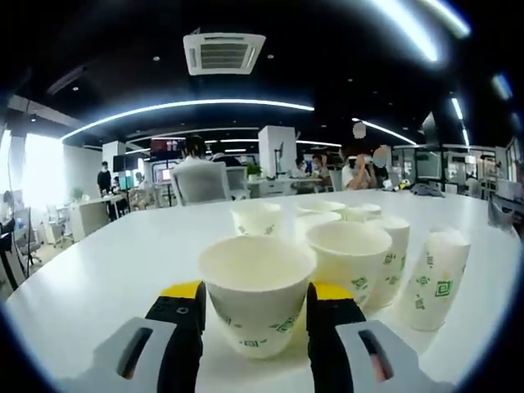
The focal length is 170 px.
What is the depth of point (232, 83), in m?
2.574
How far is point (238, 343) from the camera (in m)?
0.091
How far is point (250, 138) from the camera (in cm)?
551.3
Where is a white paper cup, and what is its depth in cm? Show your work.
Location: (255, 219)
Edges: (233, 218), (281, 218)
Apparent span = 281 - 233 = 48 px
True span ~ 6.0 cm
Distance from the camera = focal length * true span / apparent span = 170 * 6.0 / 48 = 21.2 cm
